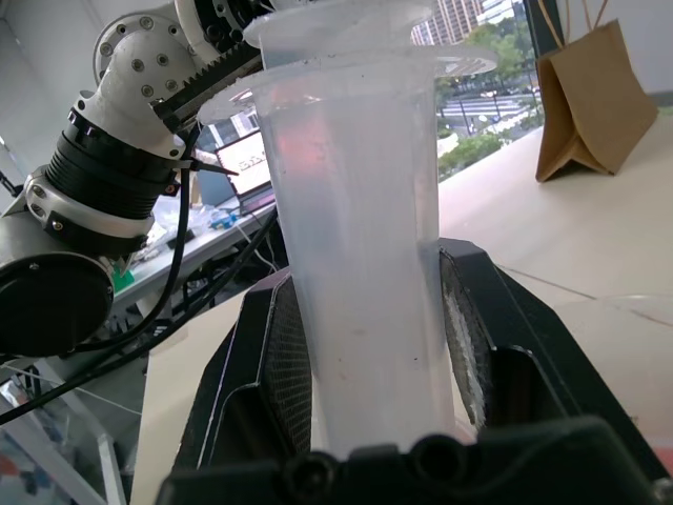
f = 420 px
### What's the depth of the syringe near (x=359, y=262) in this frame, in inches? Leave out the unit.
3.2

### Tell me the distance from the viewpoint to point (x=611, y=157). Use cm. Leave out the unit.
51.9

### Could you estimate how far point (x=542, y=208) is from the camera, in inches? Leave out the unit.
20.4

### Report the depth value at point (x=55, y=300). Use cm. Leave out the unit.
21.9

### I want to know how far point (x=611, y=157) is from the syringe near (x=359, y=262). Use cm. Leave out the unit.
57.3

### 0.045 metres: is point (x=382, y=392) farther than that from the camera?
Yes.

